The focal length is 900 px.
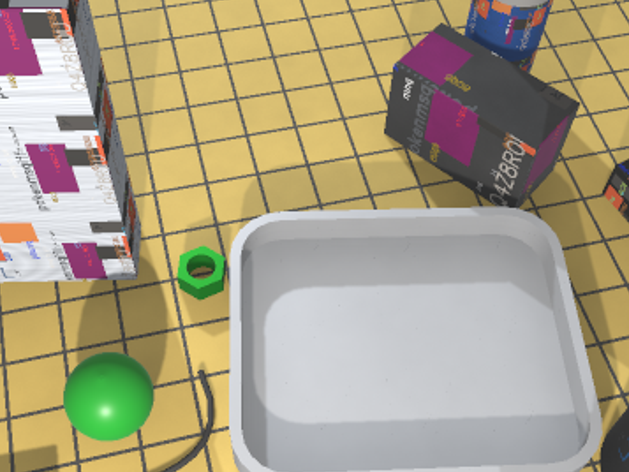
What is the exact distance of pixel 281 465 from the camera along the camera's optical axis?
1.894 ft

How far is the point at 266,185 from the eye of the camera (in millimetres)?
709

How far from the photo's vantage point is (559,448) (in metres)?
0.59

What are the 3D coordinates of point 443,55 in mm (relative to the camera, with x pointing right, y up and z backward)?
(97, 136, -683)

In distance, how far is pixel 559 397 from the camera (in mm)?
610

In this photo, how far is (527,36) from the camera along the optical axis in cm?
68.9

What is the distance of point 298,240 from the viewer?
677mm

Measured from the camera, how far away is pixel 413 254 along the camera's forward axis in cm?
67.2

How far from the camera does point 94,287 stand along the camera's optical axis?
65.2 cm

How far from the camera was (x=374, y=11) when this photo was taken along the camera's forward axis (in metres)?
0.82
